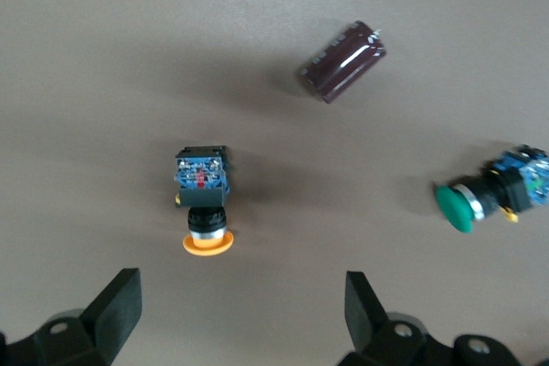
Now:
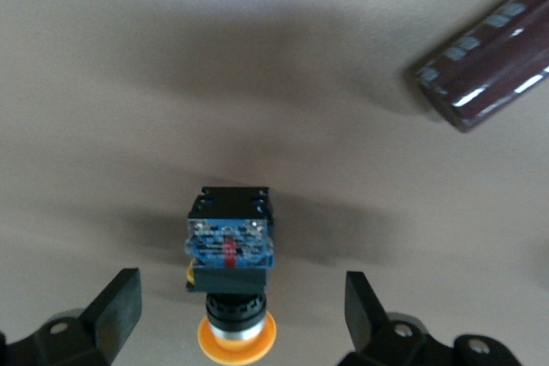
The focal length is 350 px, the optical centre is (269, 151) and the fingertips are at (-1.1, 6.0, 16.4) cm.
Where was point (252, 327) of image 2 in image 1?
[217, 230]
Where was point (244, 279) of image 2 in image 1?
[209, 196]
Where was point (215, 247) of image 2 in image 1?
[191, 176]
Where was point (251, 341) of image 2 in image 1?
[217, 241]
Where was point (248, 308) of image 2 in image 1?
[213, 218]
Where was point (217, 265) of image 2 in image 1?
[193, 187]
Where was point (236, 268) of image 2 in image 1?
[204, 189]
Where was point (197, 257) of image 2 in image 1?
[181, 183]
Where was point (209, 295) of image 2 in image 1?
[189, 211]
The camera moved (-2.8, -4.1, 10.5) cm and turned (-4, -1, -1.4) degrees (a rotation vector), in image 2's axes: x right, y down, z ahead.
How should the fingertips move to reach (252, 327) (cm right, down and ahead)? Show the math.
In image 1: (217, 230)
Lens distortion: small
With the camera's turn undone = (217, 230) rotated by (4, 1, 1.4) degrees = (222, 203)
Shift in y = 203 - 327 = -124 px
Pixels from centre = 203 - 151 = 52 px
Depth = (focal length · move down - pixels from centre · move ahead) / shift = (350 · (-4.1) - 52 · 10.5) / (-124) = (-1435 - 546) / (-124) = -1981 / (-124) = 16.0 cm
Right of the camera = (x - centre x) · depth / focal length = (252 - 269) · 16.0 / 350 = -0.8 cm
Down from the camera = (y - centre y) · depth / focal length = (327 - 151) · 16.0 / 350 = 8.0 cm
Offset = (right, down, depth) - fingertips = (-0.8, 8.0, 16.0) - (-1.1, 6.0, 16.4) = (0.3, 2.0, -0.4) cm
Would closing now pinch that exact spot? no
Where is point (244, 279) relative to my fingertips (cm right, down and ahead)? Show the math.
In image 1: (209, 196)
Lens distortion: small
With the camera's turn undone = (209, 196) rotated by (4, 1, 1.4) degrees = (215, 170)
Shift in y = 170 - 279 = -109 px
Pixels from centre = 170 - 151 = 19 px
Depth = (focal length · move down - pixels from centre · move ahead) / shift = (350 · (-4.1) - 19 · 10.5) / (-109) = (-1435 - 199.5) / (-109) = -1634.5 / (-109) = 15.0 cm
Right of the camera = (x - centre x) · depth / focal length = (244 - 269) · 15.0 / 350 = -1.1 cm
Down from the camera = (y - centre y) · depth / focal length = (279 - 151) · 15.0 / 350 = 5.5 cm
Offset = (right, down, depth) - fingertips = (-1.1, 5.5, 15.0) - (-1.1, 6.0, 16.4) = (0.0, -0.5, -1.4) cm
Would closing now pinch that exact spot? yes
